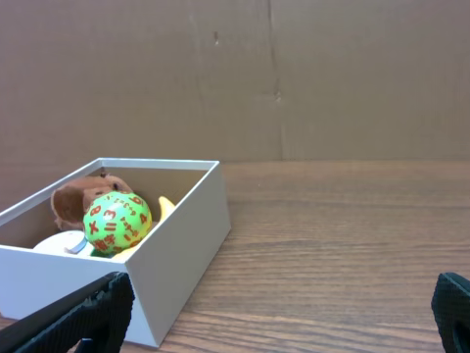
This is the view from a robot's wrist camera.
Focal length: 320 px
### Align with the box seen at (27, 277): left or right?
left

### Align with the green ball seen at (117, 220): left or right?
left

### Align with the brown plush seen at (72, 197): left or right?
left

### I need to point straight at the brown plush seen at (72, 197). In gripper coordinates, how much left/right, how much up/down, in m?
0.232 to the left, then 0.098 down

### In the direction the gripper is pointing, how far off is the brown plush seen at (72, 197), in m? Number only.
0.237

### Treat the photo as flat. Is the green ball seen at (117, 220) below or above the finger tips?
above

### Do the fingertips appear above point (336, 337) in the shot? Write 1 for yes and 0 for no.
1

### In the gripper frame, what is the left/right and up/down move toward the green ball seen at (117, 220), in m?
0.160 to the left, then 0.099 down

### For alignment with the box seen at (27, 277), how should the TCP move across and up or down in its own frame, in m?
0.219 to the left, then 0.124 down

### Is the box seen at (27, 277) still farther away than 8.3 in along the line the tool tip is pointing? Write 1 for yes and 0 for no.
0

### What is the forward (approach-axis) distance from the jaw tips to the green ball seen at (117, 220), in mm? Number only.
192

